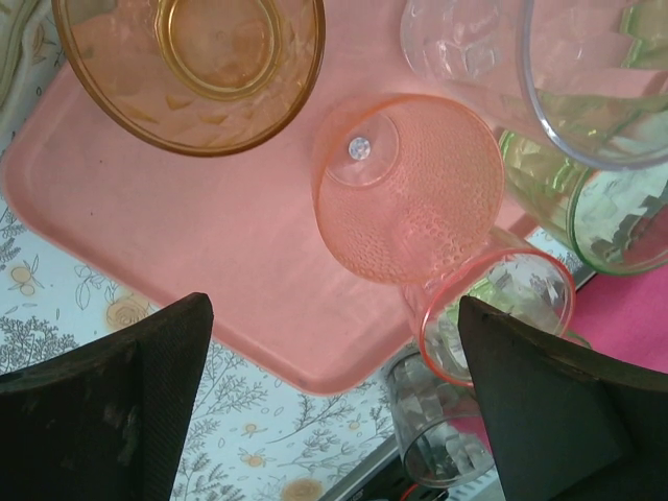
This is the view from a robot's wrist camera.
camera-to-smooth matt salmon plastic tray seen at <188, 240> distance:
256 mm
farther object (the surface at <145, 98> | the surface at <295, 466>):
The surface at <295, 466>
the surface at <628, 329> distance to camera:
302 mm
